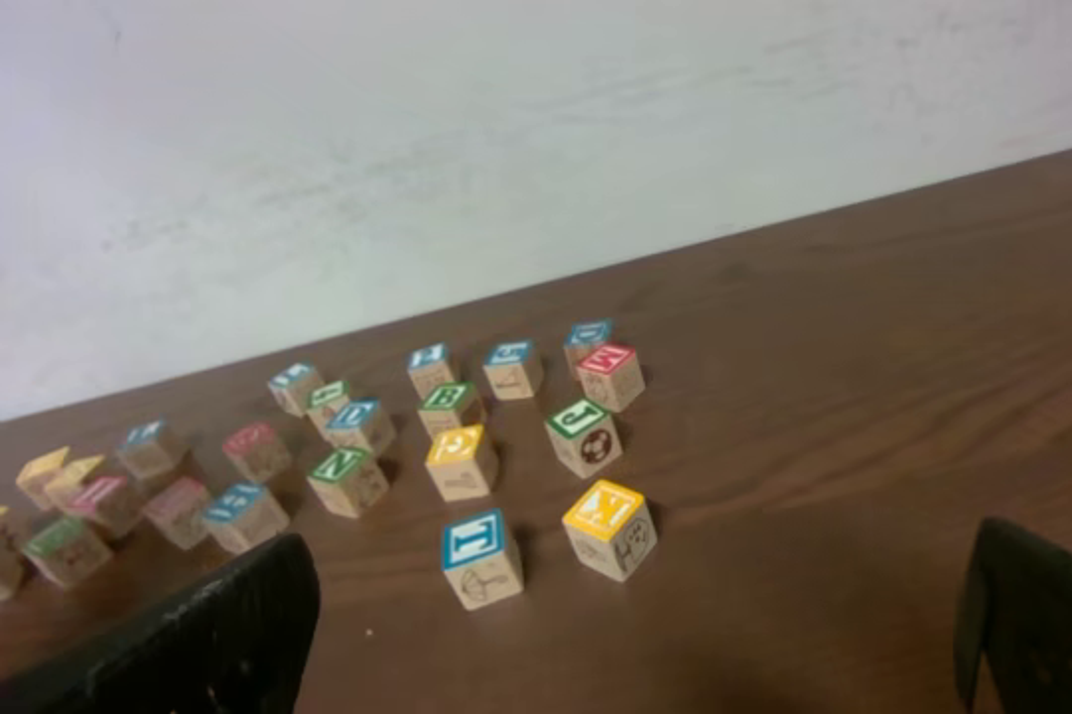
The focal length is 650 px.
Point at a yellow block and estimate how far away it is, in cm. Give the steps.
Pixel: (606, 506)
Opposite edges: (586, 530), (622, 488)
Apparent size = sqrt((622 - 586)^2 + (530 - 488)^2) = 55 px
True size ≈ 2.7 cm
Depth = focal length * true size / apparent size = 650 * 2.7 / 55 = 31.9 cm
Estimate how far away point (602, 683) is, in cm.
26.2
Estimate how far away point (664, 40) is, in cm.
53.7
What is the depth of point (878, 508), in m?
0.30
